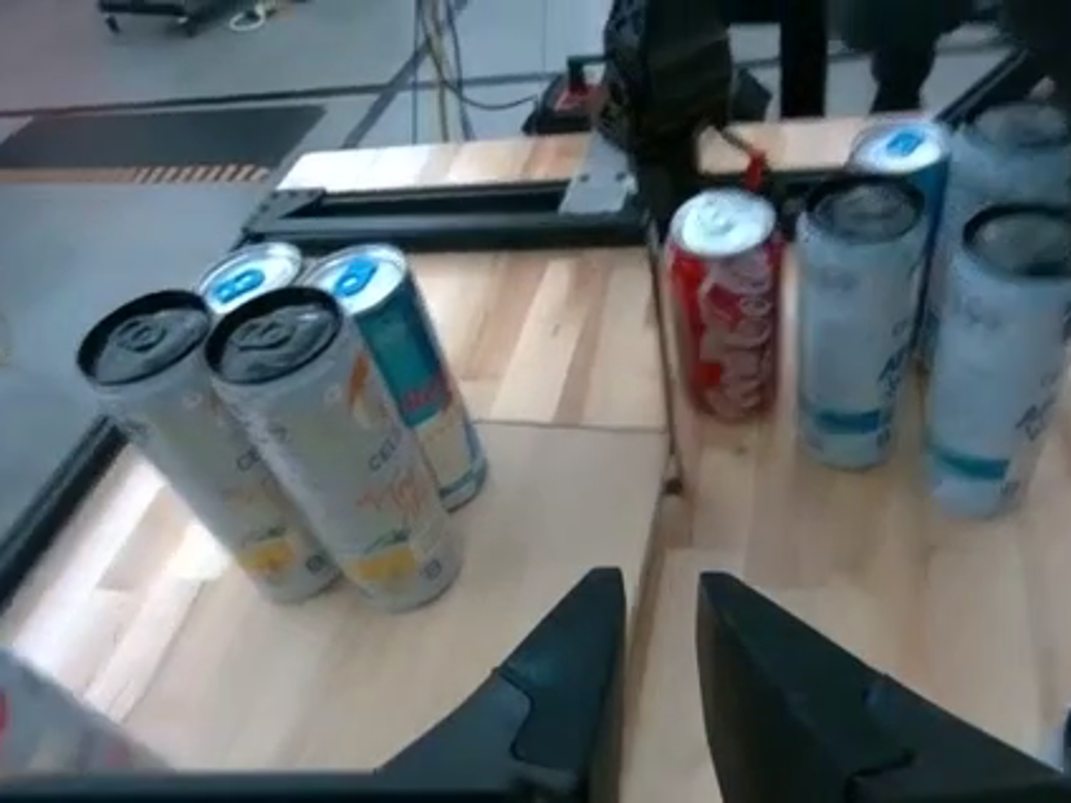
1. Does the width of the blue-and-silver can at (x=1024, y=268) exceed 3 centimeters? Return a boolean.
true
2. Seen in the photo, is the red cola can at (x=721, y=228) positioned left or right of the carried can at (x=142, y=367)?
right
3. Given a 2 centimeters finger opening, is the red cola can at (x=721, y=228) narrow enough? Return a boolean.
false
4. If the robot picked up the red cola can at (x=721, y=228), which horizontal direction would it need to carry it to reach the blue-and-silver can at (x=1024, y=268)?
right
5. If you start at the carried can at (x=142, y=367) and move toward the red cola can at (x=721, y=228) in the picture, do you go down or up?
up
